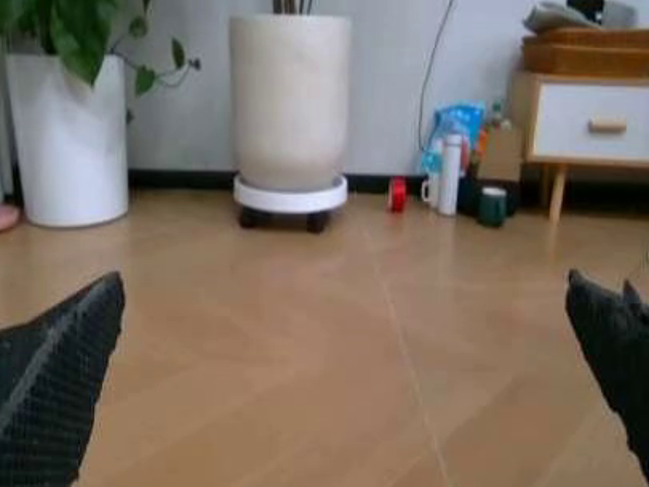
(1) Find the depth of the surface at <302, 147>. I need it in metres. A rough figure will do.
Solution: Looks like 1.61 metres.
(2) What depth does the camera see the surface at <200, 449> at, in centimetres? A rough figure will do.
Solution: It's about 77 centimetres away.
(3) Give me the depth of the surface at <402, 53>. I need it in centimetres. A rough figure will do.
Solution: It's roughly 205 centimetres from the lens.
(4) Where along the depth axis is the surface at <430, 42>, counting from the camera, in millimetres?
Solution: Approximately 2042 millimetres.
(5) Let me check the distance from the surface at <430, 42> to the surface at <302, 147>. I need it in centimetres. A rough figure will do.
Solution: About 73 centimetres apart.
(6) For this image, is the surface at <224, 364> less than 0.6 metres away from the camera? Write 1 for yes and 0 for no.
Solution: 0
